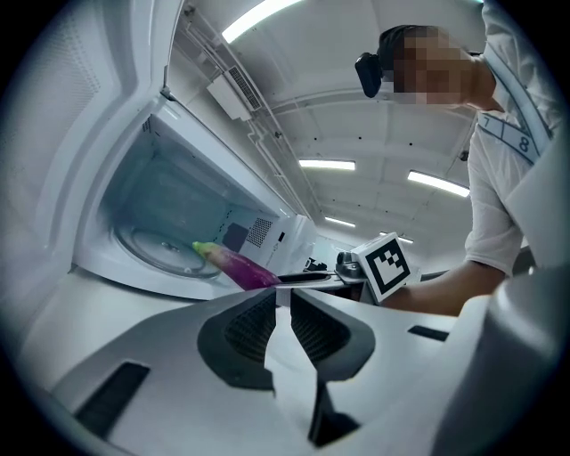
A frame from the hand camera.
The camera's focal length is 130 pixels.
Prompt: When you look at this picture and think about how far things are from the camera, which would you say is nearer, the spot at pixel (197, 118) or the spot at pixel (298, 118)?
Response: spot at pixel (197, 118)

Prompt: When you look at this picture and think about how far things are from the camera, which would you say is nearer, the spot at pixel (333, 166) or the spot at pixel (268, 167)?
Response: spot at pixel (333, 166)

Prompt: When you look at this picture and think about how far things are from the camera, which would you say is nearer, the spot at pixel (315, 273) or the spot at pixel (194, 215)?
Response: spot at pixel (315, 273)

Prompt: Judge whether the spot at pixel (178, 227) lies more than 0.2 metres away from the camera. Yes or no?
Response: Yes

